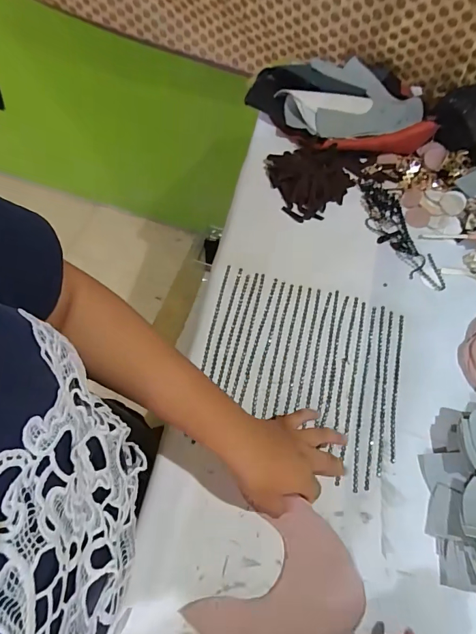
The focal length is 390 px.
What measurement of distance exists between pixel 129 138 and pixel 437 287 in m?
1.120

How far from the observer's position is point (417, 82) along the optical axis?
75.0cm

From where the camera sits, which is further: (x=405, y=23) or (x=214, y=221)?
(x=214, y=221)

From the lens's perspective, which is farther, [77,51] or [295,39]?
[77,51]

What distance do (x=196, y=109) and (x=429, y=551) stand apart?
109.4 centimetres

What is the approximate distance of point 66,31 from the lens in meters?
1.009

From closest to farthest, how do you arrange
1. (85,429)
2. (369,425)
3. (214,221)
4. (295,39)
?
1. (85,429)
2. (369,425)
3. (295,39)
4. (214,221)

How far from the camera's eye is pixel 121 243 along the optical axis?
1.493 meters

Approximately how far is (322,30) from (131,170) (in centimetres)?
87.3

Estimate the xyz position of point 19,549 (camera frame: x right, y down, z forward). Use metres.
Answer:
(-0.097, 0.103, 0.173)

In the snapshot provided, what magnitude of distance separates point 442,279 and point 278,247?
9.58 inches

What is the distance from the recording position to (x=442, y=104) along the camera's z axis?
25.28 inches

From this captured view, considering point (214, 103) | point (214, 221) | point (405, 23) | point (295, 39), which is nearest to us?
point (405, 23)

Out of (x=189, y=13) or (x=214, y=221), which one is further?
(x=214, y=221)

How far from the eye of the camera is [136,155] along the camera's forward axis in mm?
1345

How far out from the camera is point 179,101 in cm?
106.7

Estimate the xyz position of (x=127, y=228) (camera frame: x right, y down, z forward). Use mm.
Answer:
(-422, -341, 1498)

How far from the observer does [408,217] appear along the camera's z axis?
1.993ft

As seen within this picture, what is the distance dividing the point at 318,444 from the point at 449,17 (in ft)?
2.325

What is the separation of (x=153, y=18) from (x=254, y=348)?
2.605 ft

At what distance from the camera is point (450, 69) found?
708 millimetres

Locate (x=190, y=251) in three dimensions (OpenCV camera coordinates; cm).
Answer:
(-18.0, -24.8, 148.6)

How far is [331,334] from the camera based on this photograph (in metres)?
0.521
